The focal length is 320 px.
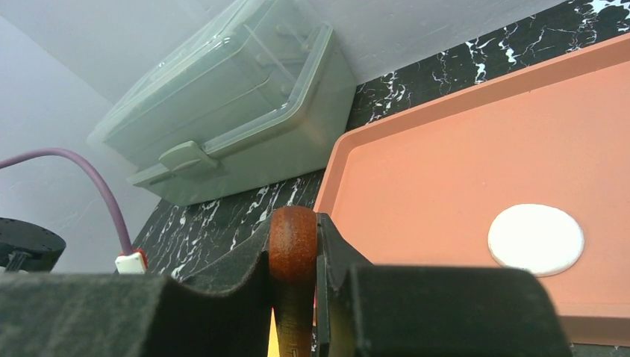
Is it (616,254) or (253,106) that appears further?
(253,106)

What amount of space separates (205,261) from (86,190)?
42.3cm

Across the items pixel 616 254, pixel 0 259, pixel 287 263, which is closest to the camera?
pixel 287 263

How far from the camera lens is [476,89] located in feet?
1.077

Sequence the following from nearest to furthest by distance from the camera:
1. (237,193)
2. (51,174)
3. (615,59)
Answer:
(615,59), (237,193), (51,174)

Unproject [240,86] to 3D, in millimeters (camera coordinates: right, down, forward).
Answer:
(-88, -108, 382)

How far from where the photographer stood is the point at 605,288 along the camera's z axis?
188 mm

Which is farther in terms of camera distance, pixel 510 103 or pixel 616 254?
pixel 510 103

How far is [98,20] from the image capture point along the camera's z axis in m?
0.619

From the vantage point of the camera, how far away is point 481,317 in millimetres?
30

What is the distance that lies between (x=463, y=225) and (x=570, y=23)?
282mm

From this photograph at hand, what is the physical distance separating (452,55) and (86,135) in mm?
779

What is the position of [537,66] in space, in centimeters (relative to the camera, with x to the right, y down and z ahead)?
(20.6, -10.4, 29.7)

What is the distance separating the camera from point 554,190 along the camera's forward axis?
0.786ft

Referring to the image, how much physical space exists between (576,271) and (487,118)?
0.553 ft

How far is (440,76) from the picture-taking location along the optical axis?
436 millimetres

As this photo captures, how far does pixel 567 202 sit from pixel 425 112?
0.170 meters

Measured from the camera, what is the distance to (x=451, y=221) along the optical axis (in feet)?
0.901

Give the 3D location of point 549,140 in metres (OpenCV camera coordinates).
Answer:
(0.195, -0.032, 0.267)

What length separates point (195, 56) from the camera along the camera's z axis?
37.4cm

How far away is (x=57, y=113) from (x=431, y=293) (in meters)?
0.897

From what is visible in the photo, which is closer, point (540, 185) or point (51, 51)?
point (540, 185)

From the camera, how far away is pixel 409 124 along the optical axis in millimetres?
375
